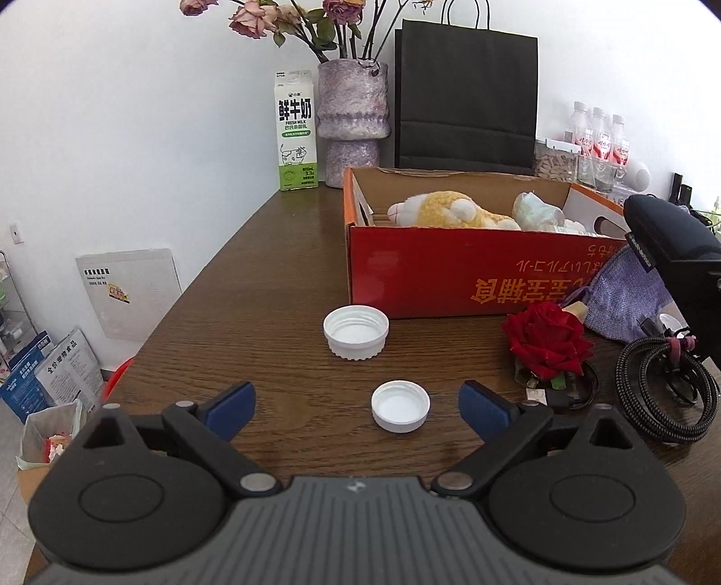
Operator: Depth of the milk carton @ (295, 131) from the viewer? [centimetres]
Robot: Approximately 55.8 cm
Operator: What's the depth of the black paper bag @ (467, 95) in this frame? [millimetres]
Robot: Approximately 497 mm
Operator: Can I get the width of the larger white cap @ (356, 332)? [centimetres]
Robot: Approximately 4.1 cm
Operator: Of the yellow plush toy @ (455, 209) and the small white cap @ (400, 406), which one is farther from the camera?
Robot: The yellow plush toy
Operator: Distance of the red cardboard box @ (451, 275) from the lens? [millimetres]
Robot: Approximately 225 mm
